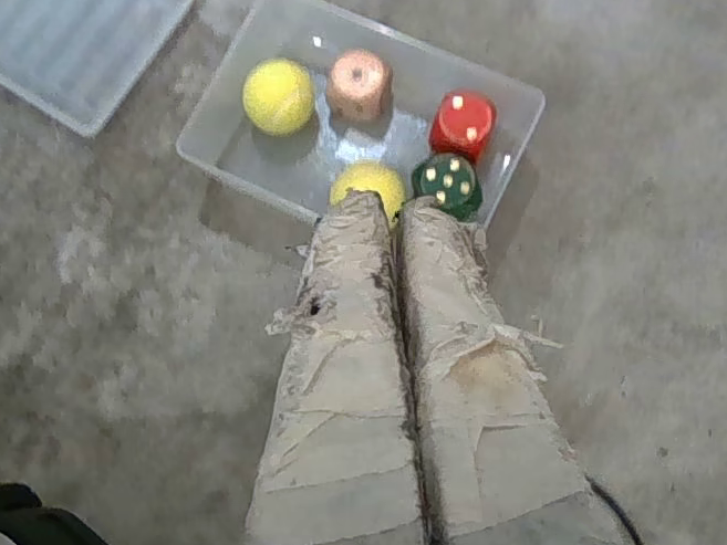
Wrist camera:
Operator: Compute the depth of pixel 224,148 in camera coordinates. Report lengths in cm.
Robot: Around 67.0 centimeters.
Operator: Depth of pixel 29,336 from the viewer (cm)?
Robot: 64.3 centimeters or so.
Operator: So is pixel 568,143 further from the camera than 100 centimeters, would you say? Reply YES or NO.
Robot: NO
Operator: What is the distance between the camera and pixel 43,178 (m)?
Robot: Its depth is about 0.673 meters.
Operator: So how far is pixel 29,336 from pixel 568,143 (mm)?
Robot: Around 526 millimeters.
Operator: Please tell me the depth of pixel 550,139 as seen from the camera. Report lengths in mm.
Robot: 657 millimeters from the camera.
